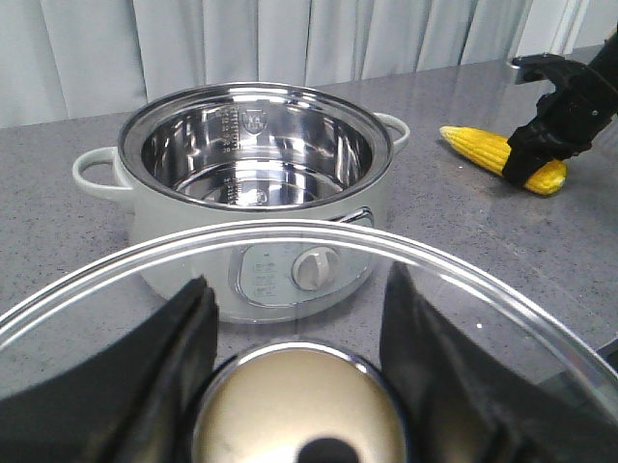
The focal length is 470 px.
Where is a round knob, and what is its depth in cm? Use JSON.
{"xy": [316, 265], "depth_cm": 35.9}
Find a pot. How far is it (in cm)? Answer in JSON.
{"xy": [213, 154], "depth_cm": 51.3}
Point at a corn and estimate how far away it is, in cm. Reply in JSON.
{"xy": [486, 149], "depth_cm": 64.3}
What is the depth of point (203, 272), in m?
0.360
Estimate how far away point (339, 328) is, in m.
0.414
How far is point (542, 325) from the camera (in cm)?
16.3
